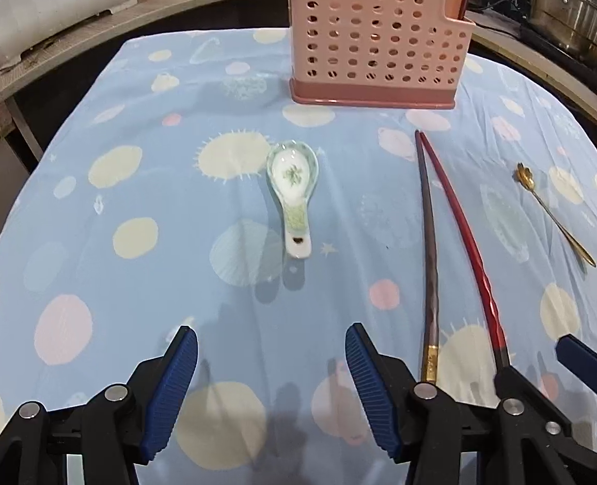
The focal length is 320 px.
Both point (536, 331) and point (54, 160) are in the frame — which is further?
point (54, 160)

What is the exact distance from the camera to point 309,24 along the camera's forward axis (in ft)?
0.759

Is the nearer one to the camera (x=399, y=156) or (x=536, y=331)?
(x=536, y=331)

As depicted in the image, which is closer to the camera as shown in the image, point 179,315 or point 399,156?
point 179,315

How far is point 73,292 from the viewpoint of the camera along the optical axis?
167 mm

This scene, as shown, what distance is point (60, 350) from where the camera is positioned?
5.60 inches

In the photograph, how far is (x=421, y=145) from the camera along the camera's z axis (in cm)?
26.0

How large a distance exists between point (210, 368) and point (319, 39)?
0.895 feet

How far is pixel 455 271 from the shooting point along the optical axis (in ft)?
0.624

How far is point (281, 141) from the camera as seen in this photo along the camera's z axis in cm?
25.7

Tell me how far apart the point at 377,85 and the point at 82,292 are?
30.8cm

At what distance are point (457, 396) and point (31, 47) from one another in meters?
0.745

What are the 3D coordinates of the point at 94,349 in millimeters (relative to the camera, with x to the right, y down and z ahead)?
(-116, 62, 147)

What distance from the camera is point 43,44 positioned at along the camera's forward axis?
353 mm

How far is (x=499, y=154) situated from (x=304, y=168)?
205mm

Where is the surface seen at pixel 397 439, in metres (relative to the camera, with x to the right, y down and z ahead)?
(0.025, 0.047, 0.064)

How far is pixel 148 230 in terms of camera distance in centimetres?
20.0
